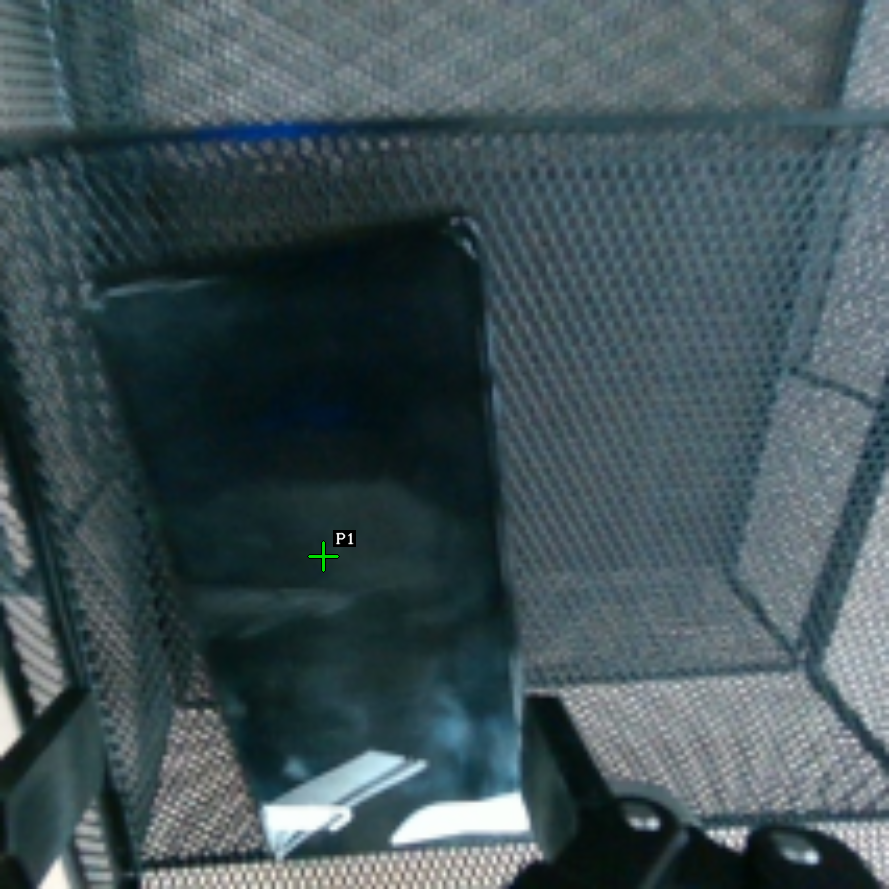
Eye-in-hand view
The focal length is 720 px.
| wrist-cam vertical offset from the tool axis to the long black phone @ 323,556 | Up: 4 cm |
